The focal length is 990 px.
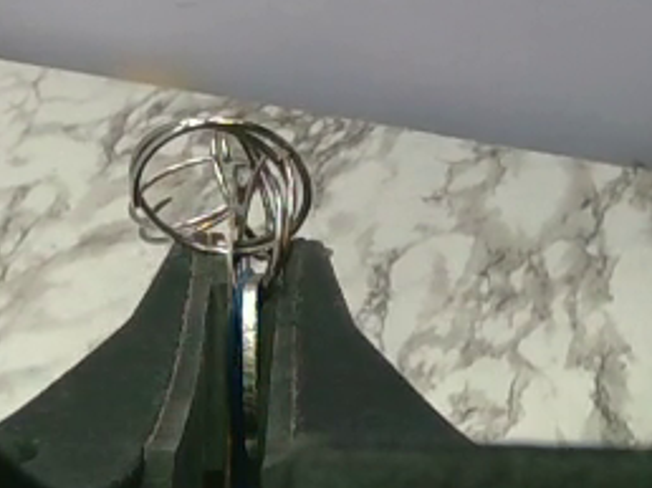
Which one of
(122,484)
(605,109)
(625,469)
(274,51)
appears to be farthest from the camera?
(274,51)

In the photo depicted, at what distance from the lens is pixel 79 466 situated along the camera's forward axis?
0.061 meters

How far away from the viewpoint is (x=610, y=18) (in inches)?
30.09

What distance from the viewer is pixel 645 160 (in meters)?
0.836

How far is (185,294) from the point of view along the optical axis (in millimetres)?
117

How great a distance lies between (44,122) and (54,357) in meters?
0.292

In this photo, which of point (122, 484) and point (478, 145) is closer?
point (122, 484)

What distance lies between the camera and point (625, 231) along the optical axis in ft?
2.440

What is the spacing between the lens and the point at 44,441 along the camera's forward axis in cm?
7.5

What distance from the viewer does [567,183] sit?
2.586 feet

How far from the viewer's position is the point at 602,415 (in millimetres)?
617

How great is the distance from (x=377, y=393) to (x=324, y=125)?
0.782 meters

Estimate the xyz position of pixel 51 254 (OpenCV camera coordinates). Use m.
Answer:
(-0.206, 0.007, 0.744)

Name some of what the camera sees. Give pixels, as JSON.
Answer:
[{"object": "blue key", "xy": [238, 393]}, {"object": "thin grey metal keyring", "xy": [223, 185]}]

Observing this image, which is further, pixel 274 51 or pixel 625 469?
pixel 274 51

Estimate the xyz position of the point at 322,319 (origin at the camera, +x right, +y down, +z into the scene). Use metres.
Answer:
(0.000, 0.008, 0.108)

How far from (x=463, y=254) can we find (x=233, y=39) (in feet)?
1.032

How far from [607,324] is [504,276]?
79 mm
